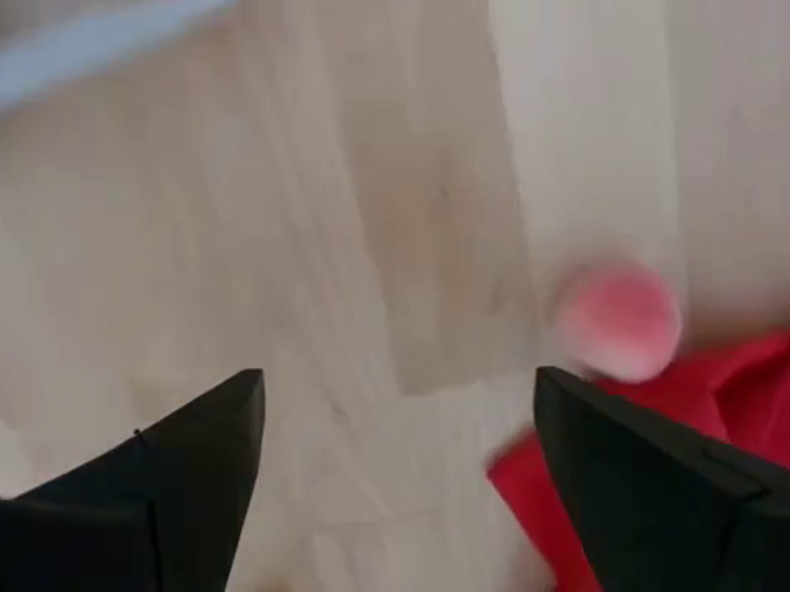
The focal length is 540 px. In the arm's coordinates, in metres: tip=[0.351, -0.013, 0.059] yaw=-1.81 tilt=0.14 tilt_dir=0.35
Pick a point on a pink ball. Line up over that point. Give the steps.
Pink ball: pixel (616, 321)
Spot straight below the gripper: (395, 305)
Gap right in the image ≈ 0.061 m
Gap up in the image ≈ 0.003 m
Image right, in the arm's axes = (cos(yaw), sin(yaw)) = (cos(-1.81), sin(-1.81)) = (-0.237, -0.972)
Image up, in the arm's axes = (-sin(yaw), cos(yaw)) = (0.972, -0.237)
Move = gap right × image right + gap up × image up = 0.061 × (-0.237, -0.972) + 0.003 × (0.972, -0.237) = (-0.012, -0.060) m
Target = tip + move = (0.351, -0.013) + (-0.012, -0.060) = (0.339, -0.073) m
Distance to move = √((-0.012)² + (-0.060)²) = 0.061 m
Already lined up (within 0.02 m)? 0.061 ≥ 0.02, so no
